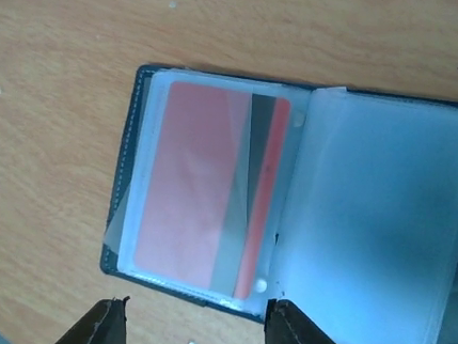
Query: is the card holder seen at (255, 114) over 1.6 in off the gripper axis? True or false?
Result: False.
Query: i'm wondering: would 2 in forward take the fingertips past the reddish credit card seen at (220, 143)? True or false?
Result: False.
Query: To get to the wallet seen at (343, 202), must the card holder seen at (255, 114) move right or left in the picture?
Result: Right.
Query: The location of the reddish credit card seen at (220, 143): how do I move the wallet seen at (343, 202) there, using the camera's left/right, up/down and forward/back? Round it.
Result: Left: 2 in; up: 1 in; forward: 1 in.
